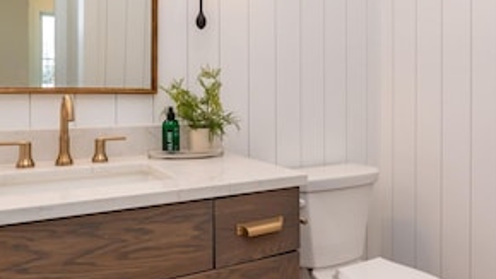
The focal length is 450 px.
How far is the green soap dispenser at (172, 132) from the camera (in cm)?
153.1
